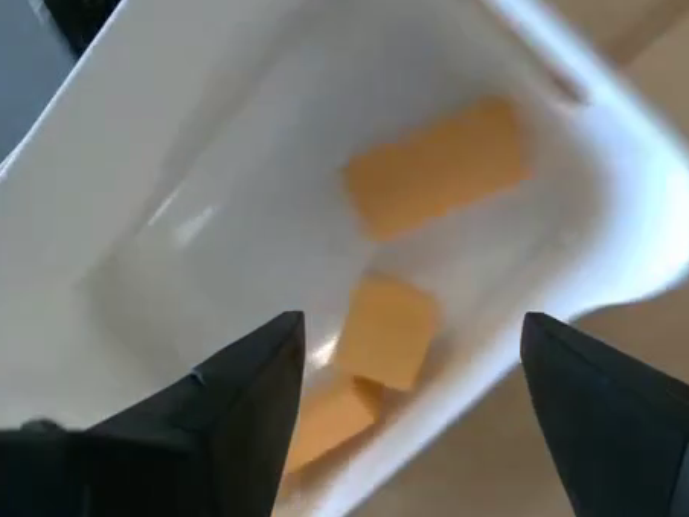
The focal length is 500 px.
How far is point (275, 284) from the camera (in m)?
0.206
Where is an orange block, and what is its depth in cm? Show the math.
Pixel: (429, 173)
Edges: (355, 206), (524, 130)
Size in the image = sqrt((524 - 355)^2 + (206 - 130)^2) = 185 px
Actual size: about 6.6 cm
Distance = focal length * actual size / size in the image = 500 * 6.6 / 185 = 17.8 cm
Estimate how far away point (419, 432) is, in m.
0.168
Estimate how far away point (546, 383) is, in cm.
9.4
